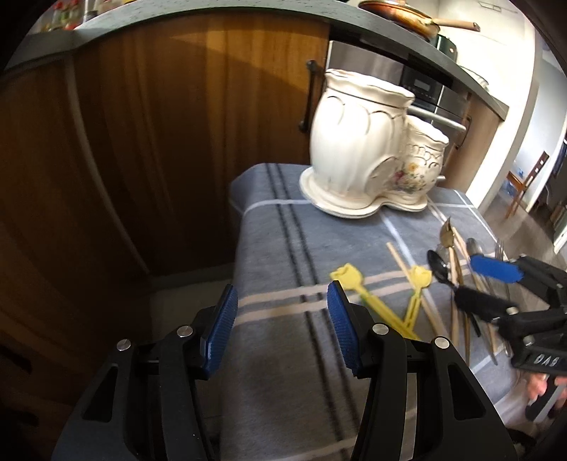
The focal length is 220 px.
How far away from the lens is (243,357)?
136 mm

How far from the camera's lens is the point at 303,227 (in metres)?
0.228

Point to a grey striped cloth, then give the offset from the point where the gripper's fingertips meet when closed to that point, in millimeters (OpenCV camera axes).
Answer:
(283,248), offset (0, -22, 77)

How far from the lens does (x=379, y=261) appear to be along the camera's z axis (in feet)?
0.673

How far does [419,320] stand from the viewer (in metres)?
0.162

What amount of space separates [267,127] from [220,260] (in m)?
0.404

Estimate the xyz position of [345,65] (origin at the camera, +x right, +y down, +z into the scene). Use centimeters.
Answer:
(12.1, -33.1, 32.0)

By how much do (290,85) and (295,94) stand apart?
0.069 ft

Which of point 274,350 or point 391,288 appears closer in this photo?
point 274,350

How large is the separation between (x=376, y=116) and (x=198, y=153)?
33.6 centimetres

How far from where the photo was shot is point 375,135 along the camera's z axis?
0.155 metres

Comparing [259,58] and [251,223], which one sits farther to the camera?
[259,58]

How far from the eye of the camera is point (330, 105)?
0.161m

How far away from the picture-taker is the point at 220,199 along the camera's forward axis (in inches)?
18.66

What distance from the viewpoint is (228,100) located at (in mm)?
321

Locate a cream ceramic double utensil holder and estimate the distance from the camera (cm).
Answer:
[368,156], 16.7 cm

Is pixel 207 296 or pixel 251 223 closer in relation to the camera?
pixel 251 223

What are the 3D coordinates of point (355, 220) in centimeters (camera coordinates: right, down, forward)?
(8.4, -1.7, 24.3)

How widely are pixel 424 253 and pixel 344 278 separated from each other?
0.381 ft
